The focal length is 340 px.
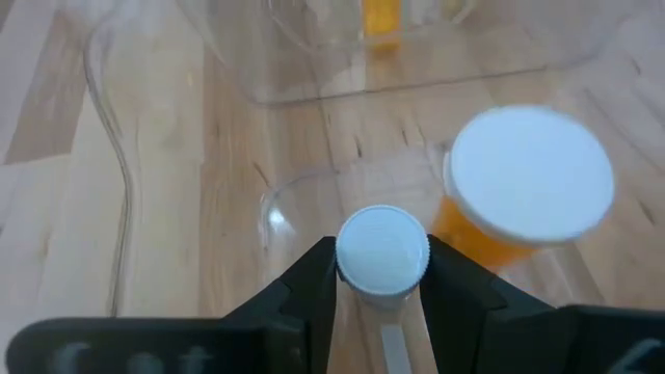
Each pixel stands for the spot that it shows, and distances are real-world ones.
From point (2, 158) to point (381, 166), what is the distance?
25.0 cm

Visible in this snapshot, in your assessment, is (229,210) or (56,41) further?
(56,41)

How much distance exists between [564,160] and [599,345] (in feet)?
0.266

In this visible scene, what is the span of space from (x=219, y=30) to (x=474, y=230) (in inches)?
9.51

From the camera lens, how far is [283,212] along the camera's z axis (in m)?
0.185

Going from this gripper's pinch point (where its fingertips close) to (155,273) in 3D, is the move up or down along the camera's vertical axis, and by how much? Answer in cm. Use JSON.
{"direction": "down", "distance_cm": 2.6}

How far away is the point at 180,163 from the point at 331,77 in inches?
4.40

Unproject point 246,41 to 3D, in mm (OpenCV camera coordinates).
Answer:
(-65, -110, 249)

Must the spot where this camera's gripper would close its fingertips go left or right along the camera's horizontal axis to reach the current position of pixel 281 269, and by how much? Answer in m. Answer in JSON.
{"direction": "left", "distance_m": 0.038}

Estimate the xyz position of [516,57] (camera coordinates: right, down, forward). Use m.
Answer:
(0.118, -0.085, 0.215)

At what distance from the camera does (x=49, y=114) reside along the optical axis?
237 millimetres

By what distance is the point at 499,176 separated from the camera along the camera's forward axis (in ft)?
0.335

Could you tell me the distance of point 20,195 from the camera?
0.208 metres

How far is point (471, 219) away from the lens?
103 mm

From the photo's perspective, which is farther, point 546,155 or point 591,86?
point 591,86

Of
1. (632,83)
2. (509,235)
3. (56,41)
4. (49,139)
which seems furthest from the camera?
(56,41)

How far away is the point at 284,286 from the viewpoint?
0.071 meters

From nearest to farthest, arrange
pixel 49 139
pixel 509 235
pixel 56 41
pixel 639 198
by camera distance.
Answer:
pixel 509 235
pixel 639 198
pixel 49 139
pixel 56 41

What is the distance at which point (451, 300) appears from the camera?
0.074 meters

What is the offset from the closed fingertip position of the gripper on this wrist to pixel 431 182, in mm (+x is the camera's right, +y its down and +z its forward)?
(42, -22, 74)

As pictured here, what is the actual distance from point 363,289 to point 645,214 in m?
0.161

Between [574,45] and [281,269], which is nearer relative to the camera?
[281,269]

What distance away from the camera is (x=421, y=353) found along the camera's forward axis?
146 mm

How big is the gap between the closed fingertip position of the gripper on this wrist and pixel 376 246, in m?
0.012

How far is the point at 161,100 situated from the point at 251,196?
0.107 m

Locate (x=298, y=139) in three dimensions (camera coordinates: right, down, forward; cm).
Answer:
(-2.2, -3.0, 20.5)

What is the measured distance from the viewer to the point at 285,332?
0.057 meters
